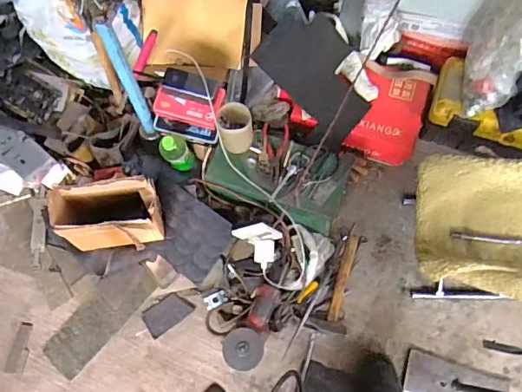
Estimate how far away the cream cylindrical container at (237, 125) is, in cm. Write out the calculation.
Edges: (231, 102), (239, 154)
Physical span across the view ≈ 12.0 cm
Span in pixels = √((239 - 231)² + (154 - 102)²) = 53 px
Focal length ≈ 490 px
Depth = focal length · physical span / span in pixels = 490 · 12.0 / 53 = 110.9 cm
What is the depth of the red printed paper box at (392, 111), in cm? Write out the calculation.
Edges: (402, 79), (375, 161)
Physical span across the view ≈ 22.3 cm
Span in pixels = √((402 - 375)² + (161 - 79)²) = 86 px
Depth = focal length · physical span / span in pixels = 490 · 22.3 / 86 = 127.1 cm
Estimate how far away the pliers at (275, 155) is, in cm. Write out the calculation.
Edges: (288, 122), (274, 181)
Physical span across the view ≈ 14.1 cm
Span in pixels = √((288 - 274)² + (181 - 122)²) = 61 px
Depth = focal length · physical span / span in pixels = 490 · 14.1 / 61 = 113.3 cm
